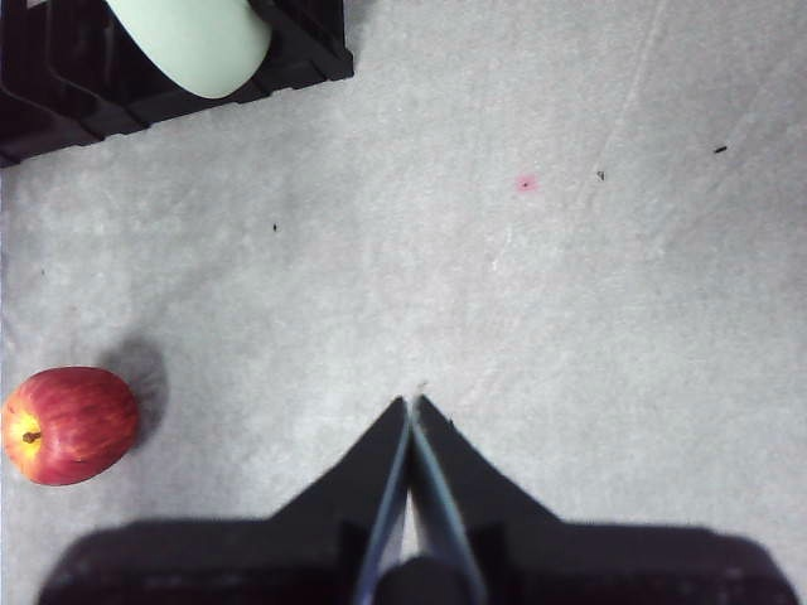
[request] Where is the apple relative to my fingertips, in my own frame?
[reply] left by 0.20 meters, down by 0.11 meters and forward by 0.17 meters
